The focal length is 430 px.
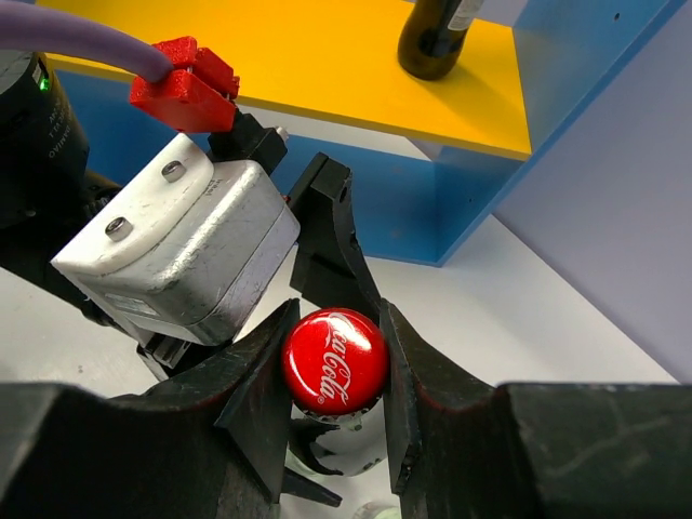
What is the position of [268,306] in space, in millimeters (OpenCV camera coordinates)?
(-119, 68, 588)

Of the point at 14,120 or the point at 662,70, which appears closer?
the point at 14,120

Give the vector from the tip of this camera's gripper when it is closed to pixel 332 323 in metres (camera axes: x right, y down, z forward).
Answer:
(0.000, -0.001, -0.039)

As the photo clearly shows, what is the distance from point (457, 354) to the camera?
0.614 m

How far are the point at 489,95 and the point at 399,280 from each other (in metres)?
0.294

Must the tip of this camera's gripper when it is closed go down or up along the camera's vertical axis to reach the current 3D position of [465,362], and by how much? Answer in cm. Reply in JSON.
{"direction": "down", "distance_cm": 13.3}

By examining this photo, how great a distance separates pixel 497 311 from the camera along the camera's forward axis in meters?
0.657

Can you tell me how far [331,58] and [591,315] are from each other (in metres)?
0.571

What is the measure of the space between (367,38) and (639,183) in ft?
1.282

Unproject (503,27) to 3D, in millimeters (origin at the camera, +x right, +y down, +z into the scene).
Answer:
(181, -280, 513)

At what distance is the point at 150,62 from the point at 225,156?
0.031 m

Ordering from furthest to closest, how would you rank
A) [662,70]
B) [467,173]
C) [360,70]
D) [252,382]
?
[467,173]
[662,70]
[360,70]
[252,382]

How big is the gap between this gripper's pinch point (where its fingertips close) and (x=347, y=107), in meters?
0.302

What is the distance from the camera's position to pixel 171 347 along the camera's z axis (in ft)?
0.490

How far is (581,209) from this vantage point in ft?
2.043

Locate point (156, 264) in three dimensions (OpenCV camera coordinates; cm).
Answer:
(-4.8, 0.2, 10.2)

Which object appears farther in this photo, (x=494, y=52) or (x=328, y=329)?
(x=494, y=52)

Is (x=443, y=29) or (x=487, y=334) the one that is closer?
(x=443, y=29)

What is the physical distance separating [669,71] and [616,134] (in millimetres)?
87

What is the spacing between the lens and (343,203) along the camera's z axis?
19.1cm

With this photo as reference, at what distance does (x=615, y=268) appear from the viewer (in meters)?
0.638

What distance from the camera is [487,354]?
0.623 meters

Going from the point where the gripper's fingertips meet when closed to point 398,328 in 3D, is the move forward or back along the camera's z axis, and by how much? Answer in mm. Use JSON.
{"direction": "back", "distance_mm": 33}

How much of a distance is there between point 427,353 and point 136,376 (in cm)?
52.0

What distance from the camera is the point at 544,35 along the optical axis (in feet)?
1.450

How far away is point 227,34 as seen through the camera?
0.415 metres

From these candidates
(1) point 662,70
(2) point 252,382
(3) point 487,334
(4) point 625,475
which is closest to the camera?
(4) point 625,475
